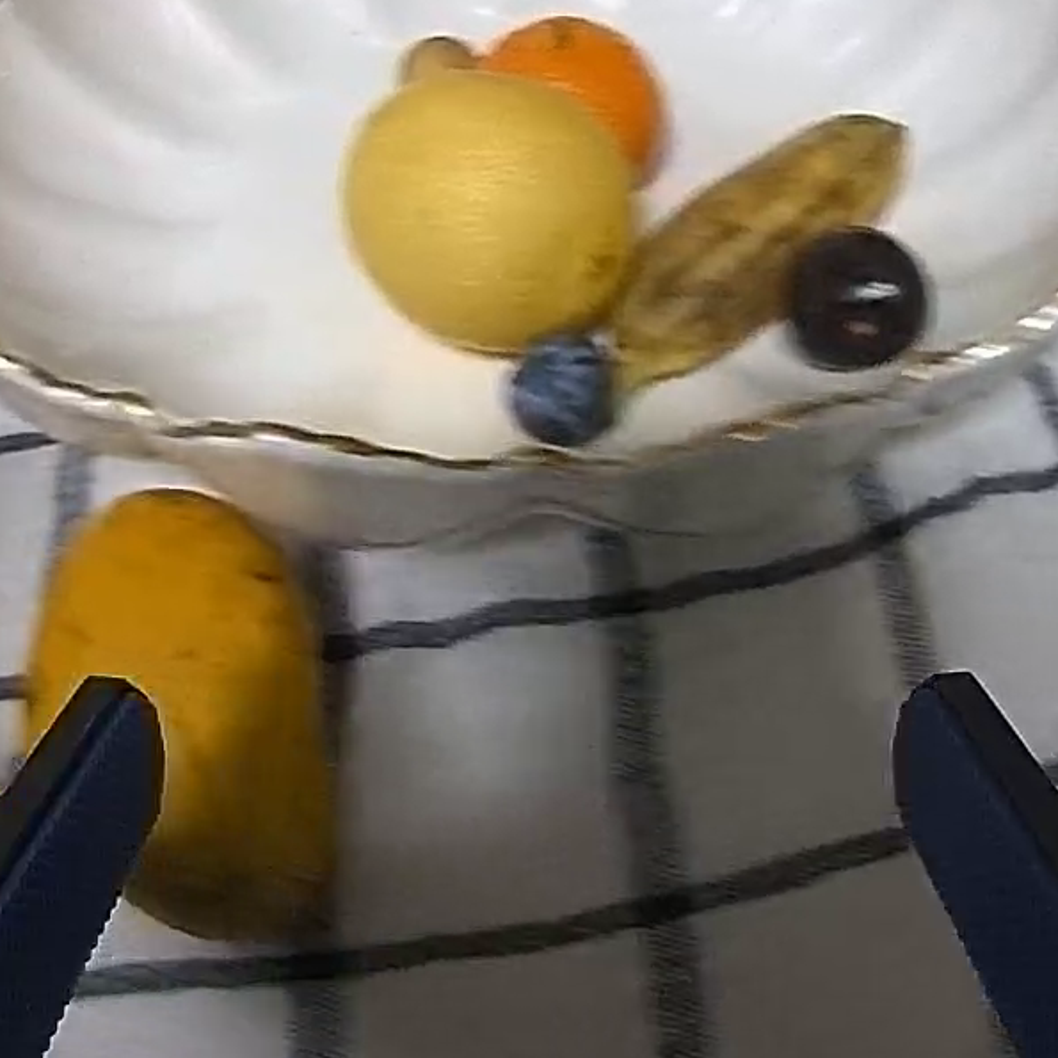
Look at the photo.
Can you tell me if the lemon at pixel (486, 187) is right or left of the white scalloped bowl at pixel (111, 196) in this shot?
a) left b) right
b

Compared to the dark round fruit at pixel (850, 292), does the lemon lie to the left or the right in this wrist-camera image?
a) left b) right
a

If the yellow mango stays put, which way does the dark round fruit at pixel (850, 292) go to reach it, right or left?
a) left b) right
a

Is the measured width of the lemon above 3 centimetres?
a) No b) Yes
b

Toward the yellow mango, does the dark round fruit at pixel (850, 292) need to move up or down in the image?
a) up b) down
b

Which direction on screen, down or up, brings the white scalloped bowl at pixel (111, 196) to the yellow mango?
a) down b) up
a

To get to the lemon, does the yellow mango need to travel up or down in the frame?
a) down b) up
b

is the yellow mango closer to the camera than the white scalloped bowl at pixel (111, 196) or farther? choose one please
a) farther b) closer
b

